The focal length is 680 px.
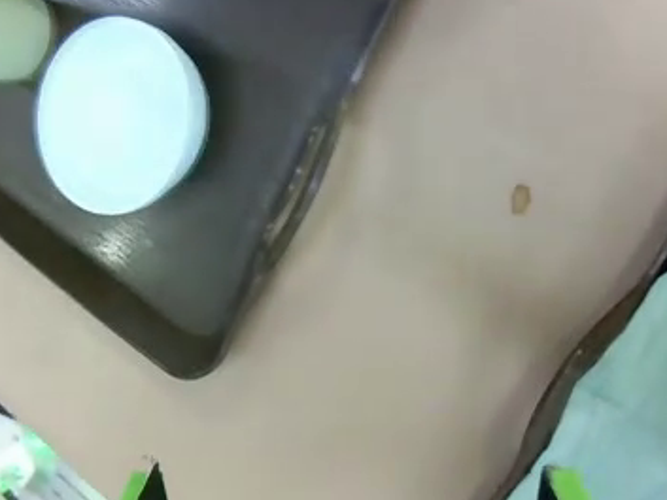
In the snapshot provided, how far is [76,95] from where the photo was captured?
0.380 m

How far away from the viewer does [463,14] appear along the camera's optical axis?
343 millimetres

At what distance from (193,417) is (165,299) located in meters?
0.084

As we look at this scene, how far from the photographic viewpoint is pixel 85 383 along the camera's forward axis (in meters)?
0.488

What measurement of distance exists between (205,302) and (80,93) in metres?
0.151

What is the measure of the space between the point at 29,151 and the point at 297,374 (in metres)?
0.261

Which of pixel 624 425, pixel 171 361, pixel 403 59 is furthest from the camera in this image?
pixel 171 361

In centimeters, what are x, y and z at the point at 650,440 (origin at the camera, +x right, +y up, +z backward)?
(16.6, -9.8, -32.2)

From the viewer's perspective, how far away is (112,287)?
0.452 meters

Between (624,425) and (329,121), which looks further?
(329,121)

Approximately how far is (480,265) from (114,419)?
0.295 m

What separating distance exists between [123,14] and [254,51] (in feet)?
0.348

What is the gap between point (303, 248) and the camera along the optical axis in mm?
399

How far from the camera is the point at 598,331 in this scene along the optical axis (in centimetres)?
31.2

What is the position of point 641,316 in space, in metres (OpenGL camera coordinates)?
(0.147, -0.030, -0.305)

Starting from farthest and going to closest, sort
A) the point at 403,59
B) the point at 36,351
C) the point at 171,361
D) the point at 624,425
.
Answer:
1. the point at 36,351
2. the point at 171,361
3. the point at 403,59
4. the point at 624,425

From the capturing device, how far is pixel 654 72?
12.11 inches

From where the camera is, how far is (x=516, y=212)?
0.347 meters

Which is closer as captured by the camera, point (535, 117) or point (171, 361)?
point (535, 117)

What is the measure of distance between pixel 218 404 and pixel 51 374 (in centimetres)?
15.8

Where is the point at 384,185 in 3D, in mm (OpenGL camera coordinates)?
(28, 35, -374)

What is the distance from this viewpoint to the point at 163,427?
1.519 ft

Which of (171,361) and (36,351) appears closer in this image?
(171,361)
